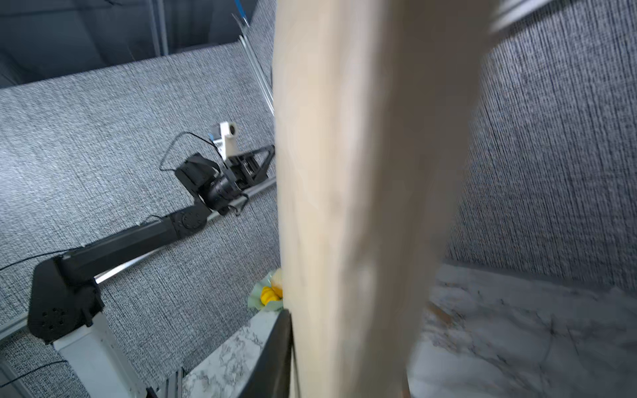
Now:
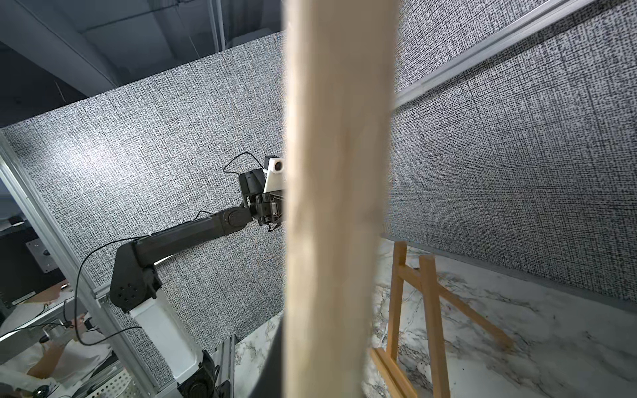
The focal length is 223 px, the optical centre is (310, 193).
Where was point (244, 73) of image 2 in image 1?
[192, 80]
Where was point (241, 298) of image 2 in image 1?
[189, 323]
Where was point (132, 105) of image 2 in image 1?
[50, 105]
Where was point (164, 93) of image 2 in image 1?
[94, 94]
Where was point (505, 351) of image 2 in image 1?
[446, 327]
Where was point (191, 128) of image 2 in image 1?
[129, 134]
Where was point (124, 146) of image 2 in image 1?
[36, 152]
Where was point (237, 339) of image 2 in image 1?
[185, 372]
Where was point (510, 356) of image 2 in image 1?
[450, 330]
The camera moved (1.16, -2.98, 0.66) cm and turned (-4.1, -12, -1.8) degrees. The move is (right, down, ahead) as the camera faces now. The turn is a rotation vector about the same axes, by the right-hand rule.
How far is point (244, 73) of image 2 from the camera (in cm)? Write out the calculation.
Match in image 1: (192, 80)
Lens distortion: small, but non-square pixels can throw off triangulation
Depth by eye ≈ 92.9 cm
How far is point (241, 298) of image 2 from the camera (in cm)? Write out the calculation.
Match in image 1: (189, 323)
Lens distortion: small, but non-square pixels can throw off triangulation
Depth by eye ≈ 90.9 cm
